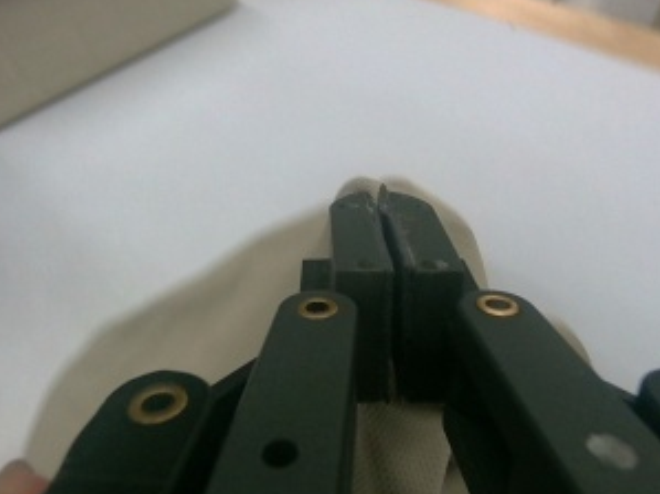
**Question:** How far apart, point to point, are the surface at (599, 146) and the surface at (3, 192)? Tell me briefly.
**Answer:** Around 345 mm.

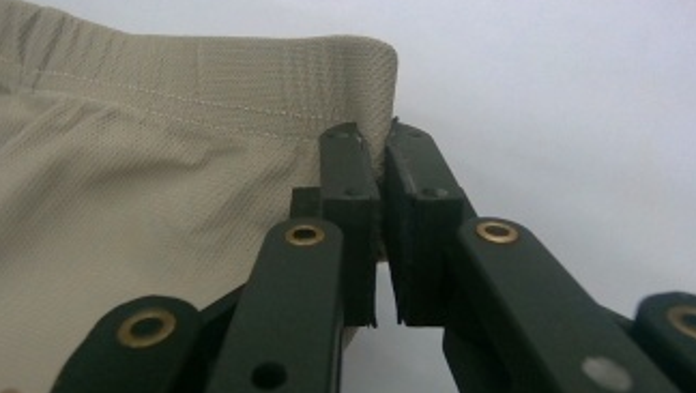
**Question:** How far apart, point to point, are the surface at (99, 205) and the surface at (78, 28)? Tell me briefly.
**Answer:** Around 71 mm.

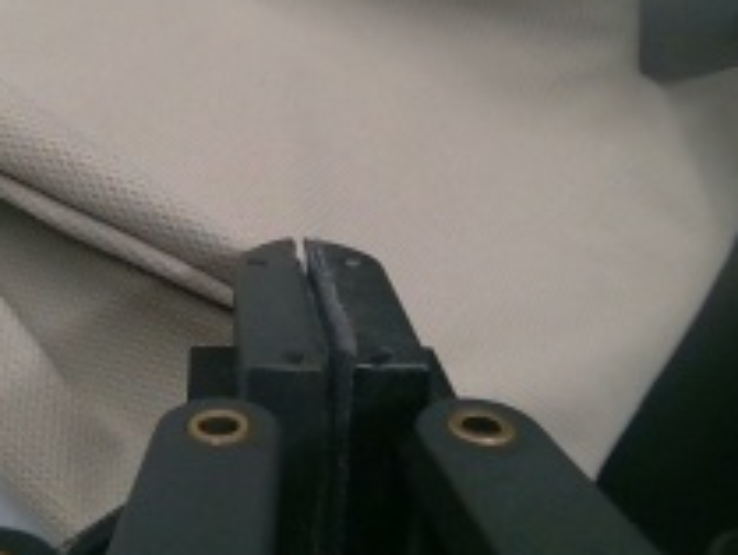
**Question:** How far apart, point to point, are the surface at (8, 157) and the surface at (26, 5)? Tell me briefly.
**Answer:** Around 57 mm.

